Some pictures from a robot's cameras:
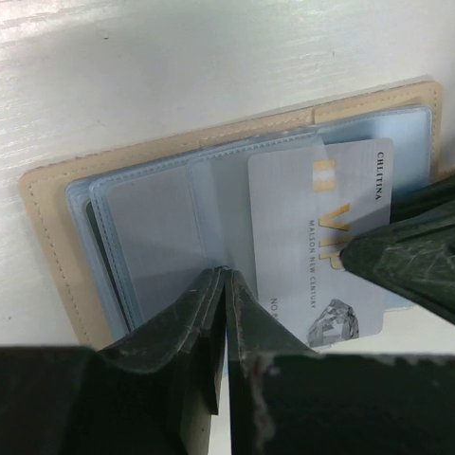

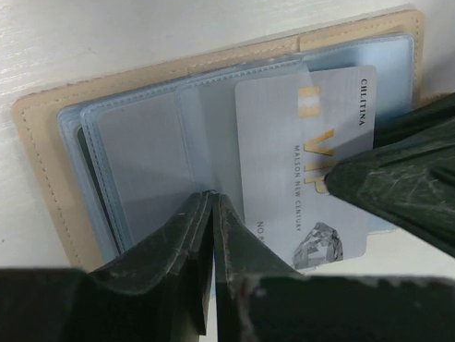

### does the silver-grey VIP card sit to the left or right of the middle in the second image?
Right.

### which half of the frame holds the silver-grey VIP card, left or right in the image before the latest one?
Right.

